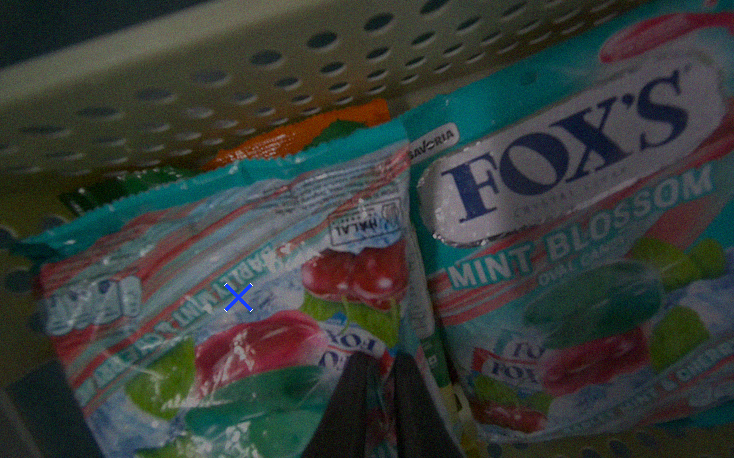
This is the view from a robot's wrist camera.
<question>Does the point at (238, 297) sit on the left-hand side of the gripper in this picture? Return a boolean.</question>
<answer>True</answer>
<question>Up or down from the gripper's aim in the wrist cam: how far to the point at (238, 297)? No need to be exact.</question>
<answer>0.02m up.</answer>
